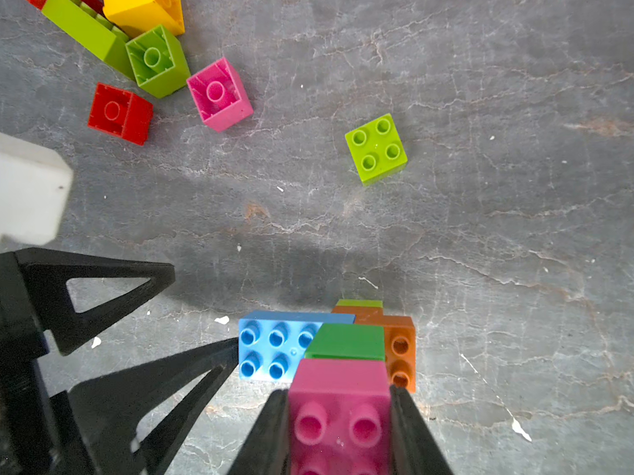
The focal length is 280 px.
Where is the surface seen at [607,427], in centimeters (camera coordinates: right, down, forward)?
(18.7, 11.4, 16.6)

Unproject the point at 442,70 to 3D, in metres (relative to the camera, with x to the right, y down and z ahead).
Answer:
(0.087, -0.106, 0.190)

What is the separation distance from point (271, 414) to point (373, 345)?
5.2 centimetres

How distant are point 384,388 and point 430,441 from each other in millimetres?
20

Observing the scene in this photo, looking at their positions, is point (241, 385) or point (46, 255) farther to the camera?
point (241, 385)

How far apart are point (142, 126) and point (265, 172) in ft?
0.333

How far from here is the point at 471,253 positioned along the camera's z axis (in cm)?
18.5

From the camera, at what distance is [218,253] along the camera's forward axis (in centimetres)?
22.6

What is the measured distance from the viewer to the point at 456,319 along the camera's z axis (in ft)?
0.614

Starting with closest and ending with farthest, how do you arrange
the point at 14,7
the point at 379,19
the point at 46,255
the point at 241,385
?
1. the point at 46,255
2. the point at 379,19
3. the point at 241,385
4. the point at 14,7

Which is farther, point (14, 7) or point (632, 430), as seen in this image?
point (14, 7)

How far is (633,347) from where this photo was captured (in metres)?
0.163

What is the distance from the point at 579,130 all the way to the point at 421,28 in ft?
0.398

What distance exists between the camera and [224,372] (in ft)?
0.528

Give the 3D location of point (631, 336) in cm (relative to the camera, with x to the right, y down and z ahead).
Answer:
(19.9, 5.9, 16.3)

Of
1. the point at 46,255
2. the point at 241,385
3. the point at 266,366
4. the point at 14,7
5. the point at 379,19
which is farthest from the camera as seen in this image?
the point at 14,7

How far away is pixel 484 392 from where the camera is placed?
0.600 feet

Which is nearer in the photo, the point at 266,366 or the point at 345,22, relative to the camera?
the point at 266,366

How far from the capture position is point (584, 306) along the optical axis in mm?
169

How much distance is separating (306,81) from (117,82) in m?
0.160

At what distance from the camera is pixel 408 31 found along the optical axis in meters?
0.195

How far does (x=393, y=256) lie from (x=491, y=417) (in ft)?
0.396

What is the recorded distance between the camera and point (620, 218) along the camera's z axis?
0.542 ft
